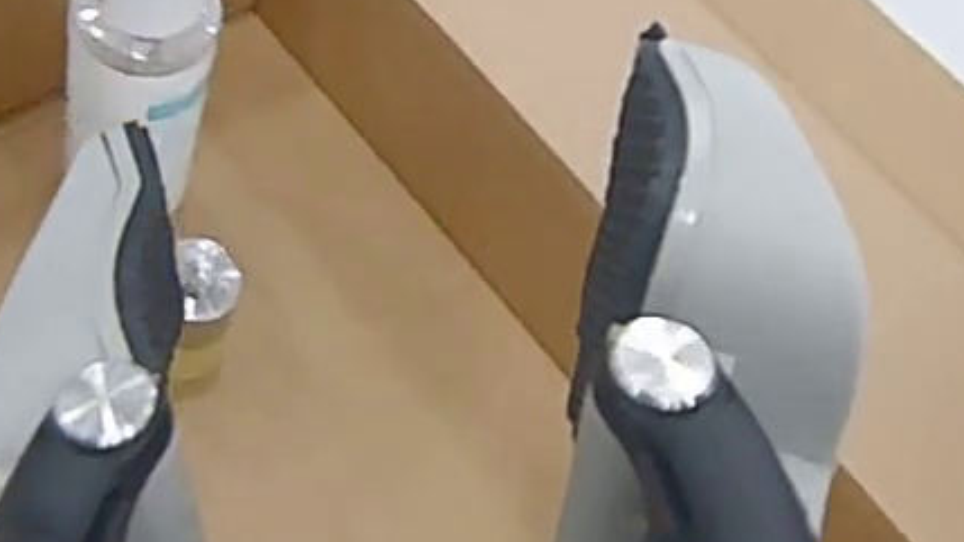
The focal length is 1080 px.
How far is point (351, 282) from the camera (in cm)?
36.8
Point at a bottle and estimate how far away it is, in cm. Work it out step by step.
Location: (147, 12)
Endpoints: (67, 14), (216, 47)
Apparent size = sqrt((216 - 67)^2 + (47 - 14)^2) = 153 px
Actual size: about 4.0 cm
Depth = focal length * actual size / apparent size = 1080 * 4.0 / 153 = 28.2 cm
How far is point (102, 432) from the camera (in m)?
0.09
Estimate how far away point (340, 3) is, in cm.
38.5
